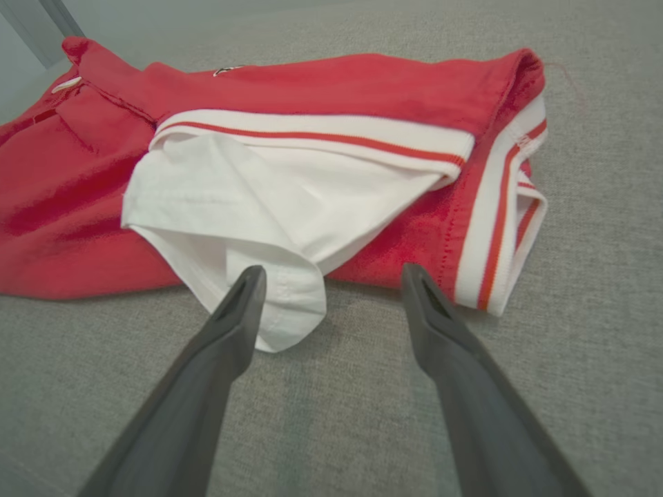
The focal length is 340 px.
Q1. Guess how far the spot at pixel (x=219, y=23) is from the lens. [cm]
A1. 39.8 cm

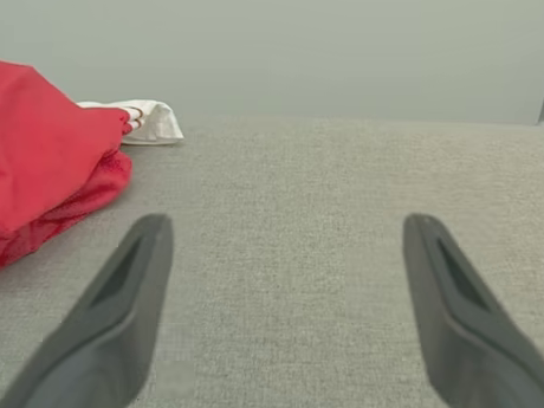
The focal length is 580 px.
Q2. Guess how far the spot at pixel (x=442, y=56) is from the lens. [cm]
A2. 77.4 cm

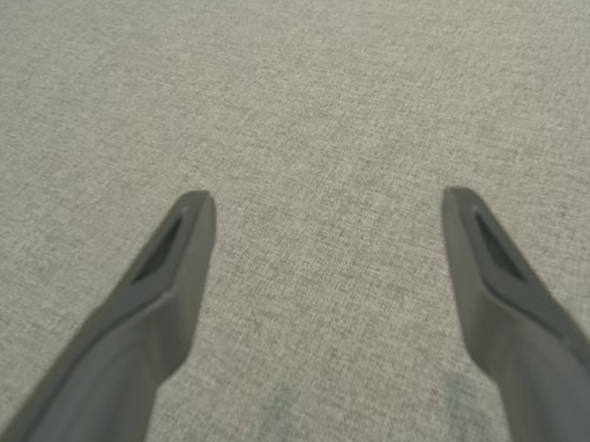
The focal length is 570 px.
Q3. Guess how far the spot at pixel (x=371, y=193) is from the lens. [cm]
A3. 19.8 cm

